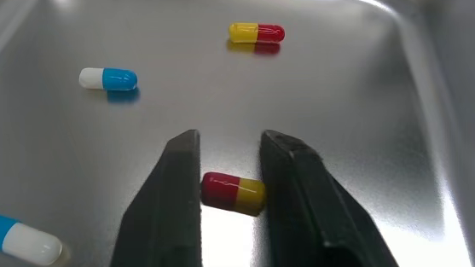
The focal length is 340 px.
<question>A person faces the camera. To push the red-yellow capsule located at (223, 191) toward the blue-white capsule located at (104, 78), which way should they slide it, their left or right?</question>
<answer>right</answer>
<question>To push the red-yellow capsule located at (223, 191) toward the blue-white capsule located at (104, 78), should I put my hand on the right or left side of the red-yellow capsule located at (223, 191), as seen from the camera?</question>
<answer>right</answer>
